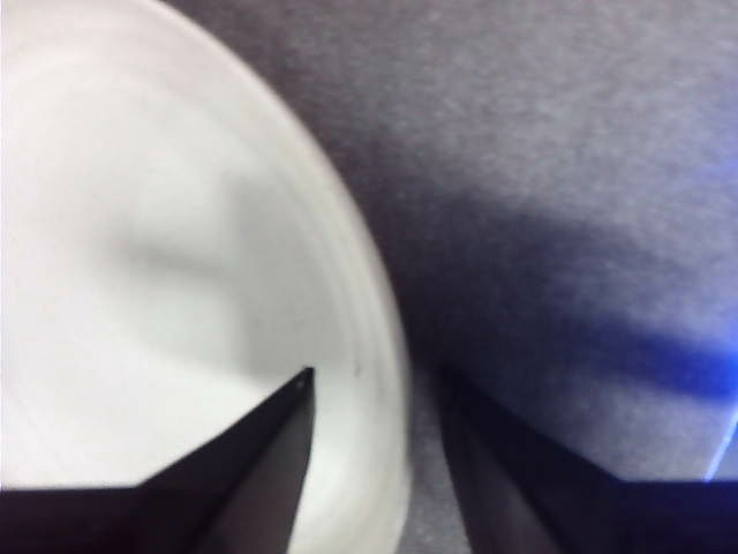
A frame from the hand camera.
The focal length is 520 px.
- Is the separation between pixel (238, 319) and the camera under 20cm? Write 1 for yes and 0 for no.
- 1
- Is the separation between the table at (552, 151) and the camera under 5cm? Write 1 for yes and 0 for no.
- 0
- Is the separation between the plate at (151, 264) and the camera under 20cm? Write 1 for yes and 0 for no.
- 1
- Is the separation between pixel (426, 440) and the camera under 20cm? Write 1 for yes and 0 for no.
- 1
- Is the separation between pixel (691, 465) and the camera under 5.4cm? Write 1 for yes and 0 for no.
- 0
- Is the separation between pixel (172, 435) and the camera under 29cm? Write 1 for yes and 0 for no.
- 1
